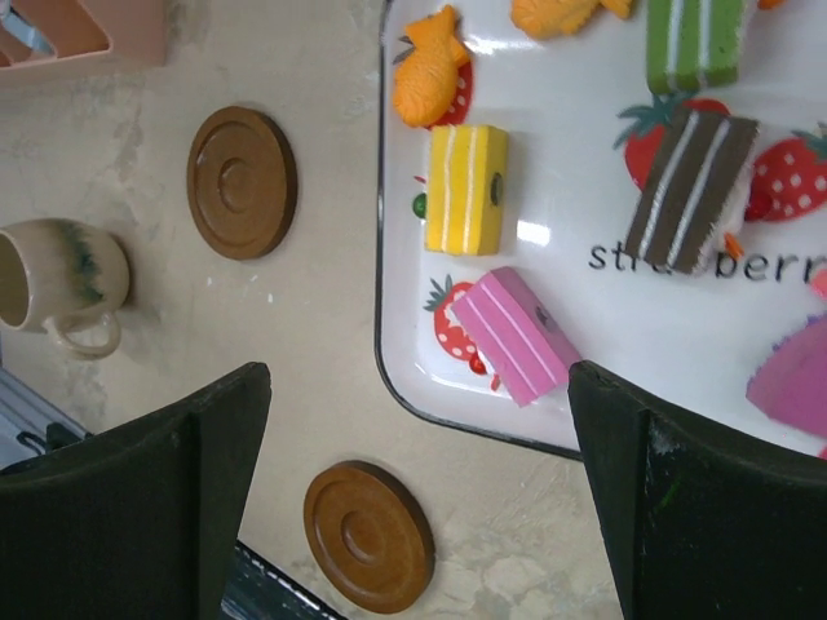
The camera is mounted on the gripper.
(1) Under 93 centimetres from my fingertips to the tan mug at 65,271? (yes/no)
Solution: Yes.
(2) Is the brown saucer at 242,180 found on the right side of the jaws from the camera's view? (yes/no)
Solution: No.
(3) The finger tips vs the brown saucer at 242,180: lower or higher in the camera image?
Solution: Lower.
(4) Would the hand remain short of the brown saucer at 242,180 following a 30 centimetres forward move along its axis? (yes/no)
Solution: No.
